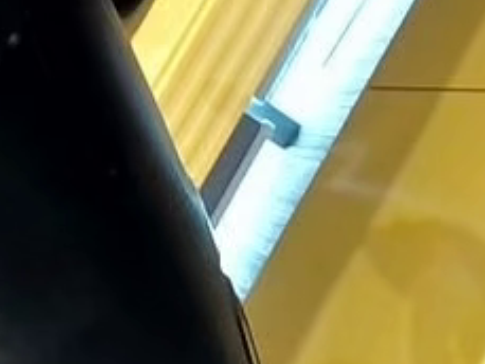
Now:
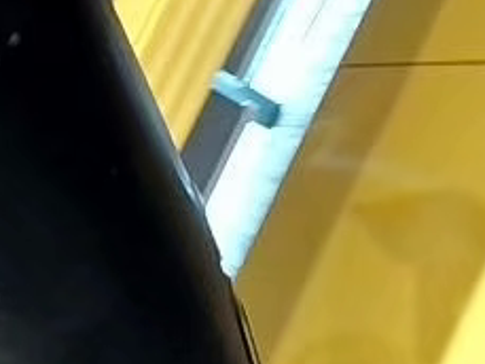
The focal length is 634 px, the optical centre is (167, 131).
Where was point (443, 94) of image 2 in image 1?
[474, 122]
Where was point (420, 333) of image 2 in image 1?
out of view
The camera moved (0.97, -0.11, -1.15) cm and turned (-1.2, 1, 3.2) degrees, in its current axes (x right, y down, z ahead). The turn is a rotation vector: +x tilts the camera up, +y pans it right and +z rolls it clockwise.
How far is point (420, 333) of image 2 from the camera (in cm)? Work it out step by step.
In image 1: out of view, so can't triangulate
Depth by eye ≈ 49.7 cm
